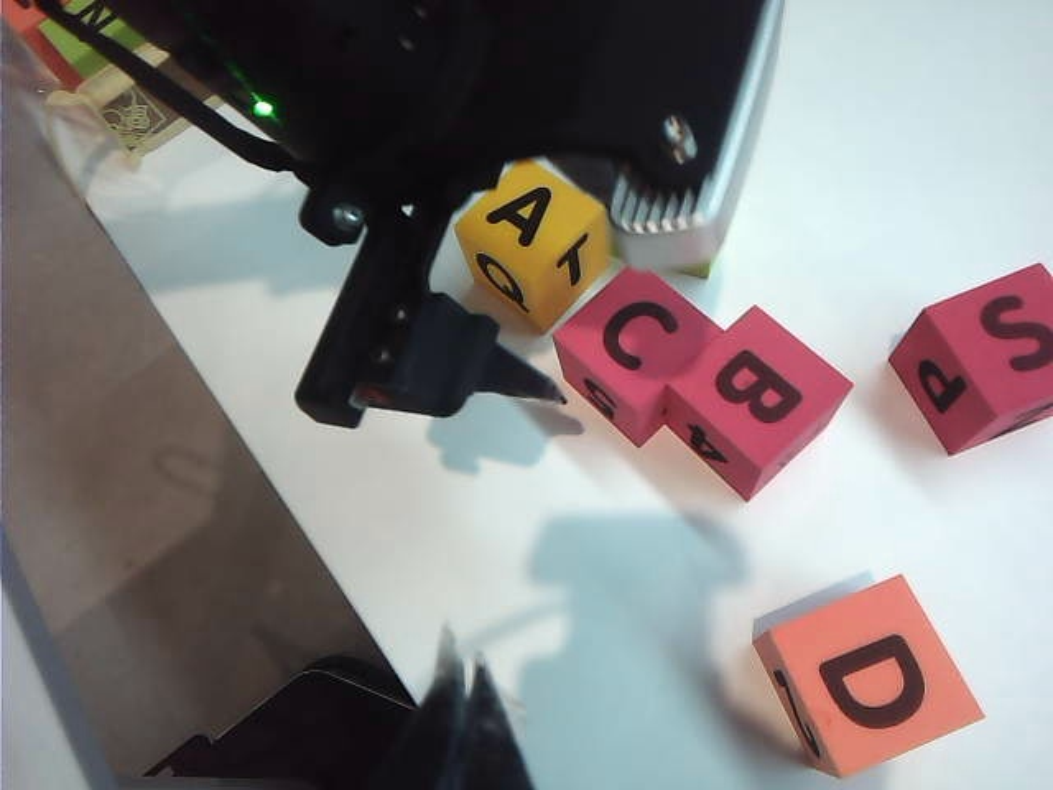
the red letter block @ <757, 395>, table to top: 0.050 metres
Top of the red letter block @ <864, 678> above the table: 0.051 metres
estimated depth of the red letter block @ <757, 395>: 0.295 metres
